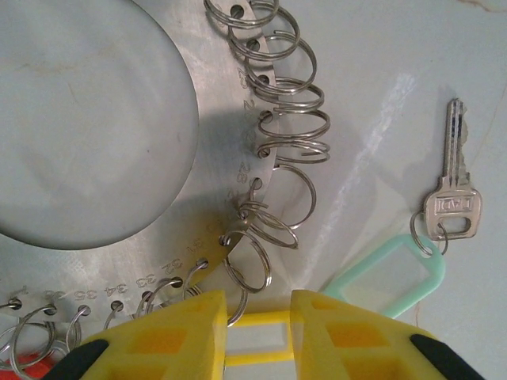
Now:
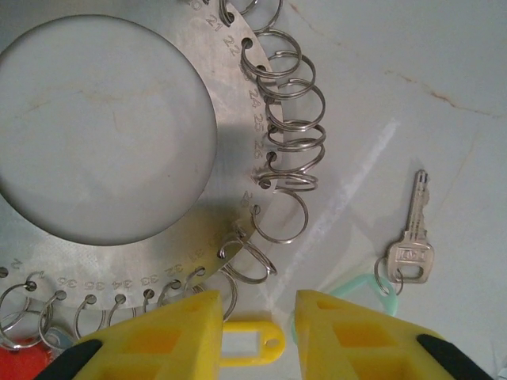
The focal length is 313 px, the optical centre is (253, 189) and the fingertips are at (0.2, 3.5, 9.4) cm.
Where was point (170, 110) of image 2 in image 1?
[136, 76]
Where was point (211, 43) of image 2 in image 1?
out of view
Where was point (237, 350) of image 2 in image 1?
[261, 344]
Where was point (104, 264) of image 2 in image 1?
[91, 270]
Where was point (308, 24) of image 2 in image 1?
out of view
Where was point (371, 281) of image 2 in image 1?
[408, 242]
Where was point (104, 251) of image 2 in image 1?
[88, 255]
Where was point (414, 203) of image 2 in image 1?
[450, 142]
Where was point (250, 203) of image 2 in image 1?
[249, 177]
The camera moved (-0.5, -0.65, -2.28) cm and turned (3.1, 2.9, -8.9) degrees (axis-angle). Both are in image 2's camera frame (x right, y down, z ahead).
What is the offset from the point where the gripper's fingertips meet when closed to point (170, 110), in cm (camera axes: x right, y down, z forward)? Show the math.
Same point in image 1: (136, 76)
Lens distortion: small
Corrected for the turn = (136, 76) rotated by (-3.1, -2.9, 8.9) degrees = (138, 75)
Parallax in y = 75 − 110 = -35 px
Pixels from centre = 75 − 189 = -114 px
Depth = (focal length × move down − pixels from centre × move ahead) ÷ parallax = (313 × (-0.65) − (-114) × (-2.28)) ÷ (-35) = (-203.45 − 259.92) ÷ (-35) = -463.37 ÷ (-35) = 13.2 cm
Right of the camera = (x − centre x) × depth ÷ focal length = (170 − 253) × 13.2 ÷ 313 = -3.5 cm
Down from the camera = (y − centre y) × depth ÷ focal length = (110 − 189) × 13.2 ÷ 313 = -3.3 cm
From the fingertips = (right, down, depth) − fingertips = (-3.5, -3.3, 13.2) − (0.2, 3.5, 9.4) = (-3.7, -6.8, 3.8) cm
Is that point where the fingertips would close? no
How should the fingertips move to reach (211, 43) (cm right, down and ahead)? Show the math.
Same point in image 1: out of view, so can't triangulate
Depth ≈ 12.1 cm
Right of the camera = (x − centre x) × depth ÷ focal length = (211 − 253) × 12.1 ÷ 313 = -1.6 cm
Down from the camera = (y − centre y) × depth ÷ focal length = (43 − 189) × 12.1 ÷ 313 = -5.6 cm
From the fingertips = (right, down, depth) − fingertips = (-1.6, -5.6, 12.1) − (0.2, 3.5, 9.4) = (-1.8, -9.1, 2.7) cm
Is that point where the fingertips would close? no
